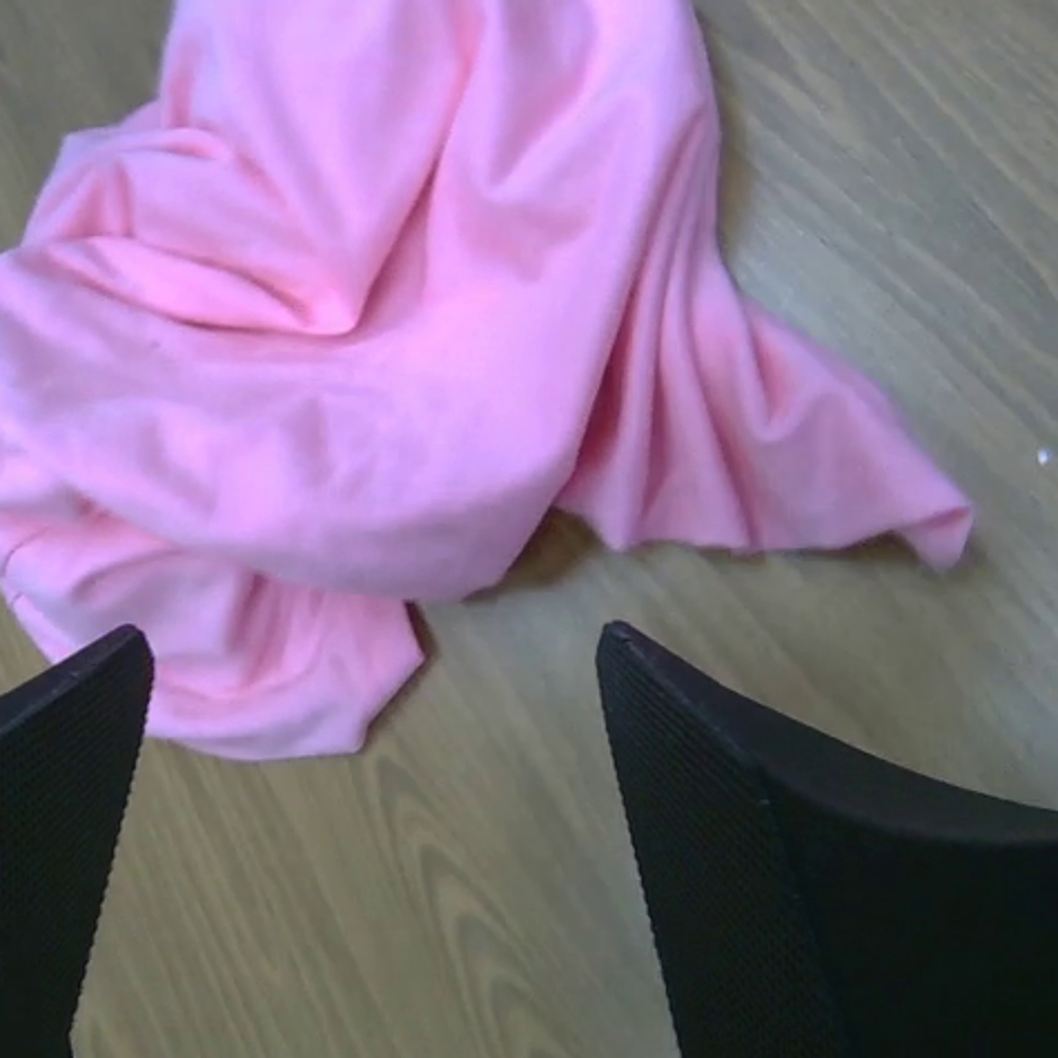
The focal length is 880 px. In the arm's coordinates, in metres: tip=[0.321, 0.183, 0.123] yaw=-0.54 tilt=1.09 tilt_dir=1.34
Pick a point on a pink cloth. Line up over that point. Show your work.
Pink cloth: pixel (386, 295)
Going straight down, the gripper lands at: (581, 643)
Offset right in the image ≈ -0.052 m
Offset up in the image ≈ 0.105 m
Image right, in the arm's axes = (cos(yaw), sin(yaw)) = (cos(-0.54), sin(-0.54)) = (0.858, -0.514)
Image up, in the arm's axes = (-sin(yaw), cos(yaw)) = (0.514, 0.858)
Move = offset right × image right + offset up × image up = -0.052 × (0.858, -0.514) + 0.105 × (0.514, 0.858) = (0.009, 0.117) m
Target = tip + move = (0.321, 0.183) + (0.009, 0.117) = (0.330, 0.300) m
Distance to move = √(0.009² + 0.117²) = 0.117 m
Lined up to begin with (within 0.02 m)? 0.117 ≥ 0.02, so no
